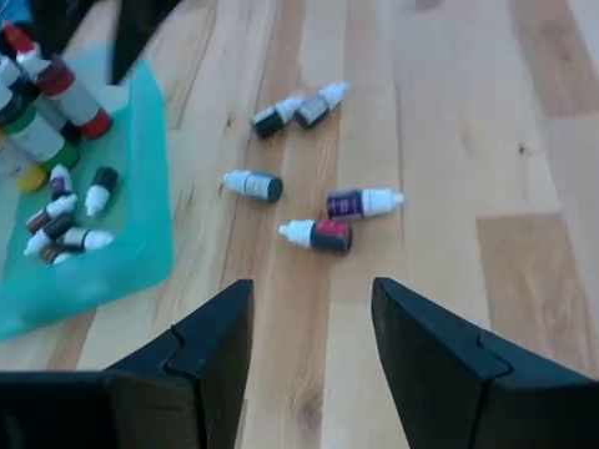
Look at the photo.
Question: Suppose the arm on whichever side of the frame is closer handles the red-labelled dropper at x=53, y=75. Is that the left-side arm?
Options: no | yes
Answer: yes

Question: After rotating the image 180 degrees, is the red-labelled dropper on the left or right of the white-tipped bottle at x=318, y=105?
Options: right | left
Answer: right

